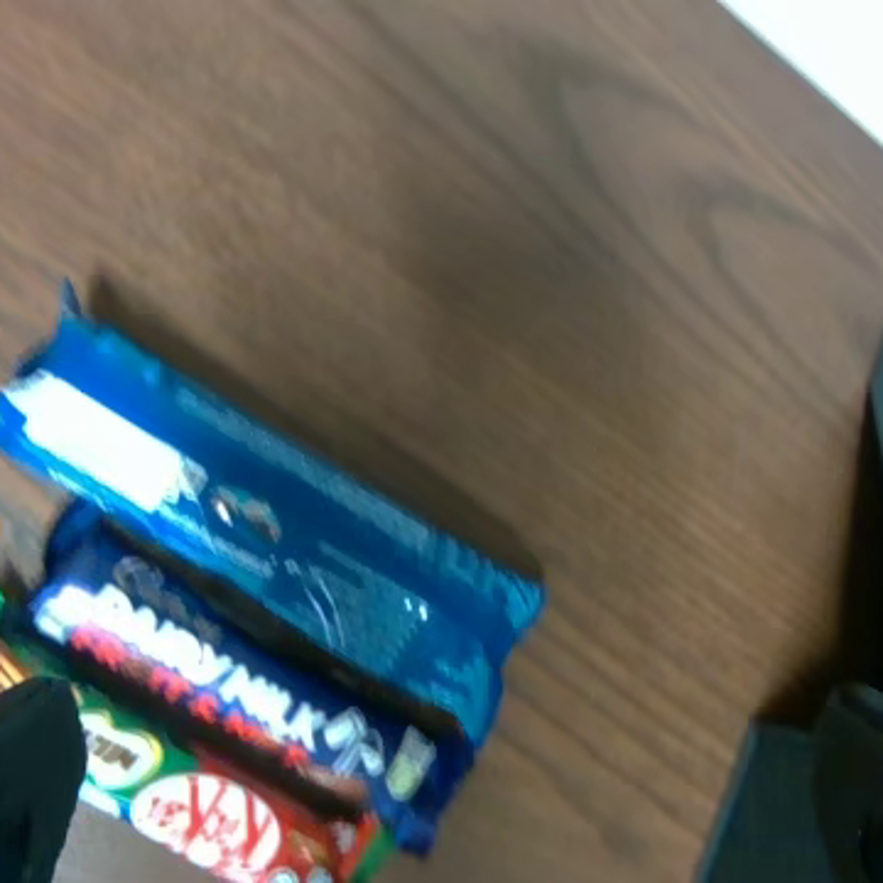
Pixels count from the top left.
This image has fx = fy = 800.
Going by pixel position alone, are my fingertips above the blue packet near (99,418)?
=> Nope.
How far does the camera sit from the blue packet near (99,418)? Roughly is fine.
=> Relative to the camera, the blue packet near (99,418) sits at a depth of 0.20 m.
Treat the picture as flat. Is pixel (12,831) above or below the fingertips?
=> Pixel (12,831) appears below the fingertips in the picture.
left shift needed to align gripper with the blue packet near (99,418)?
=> Yep
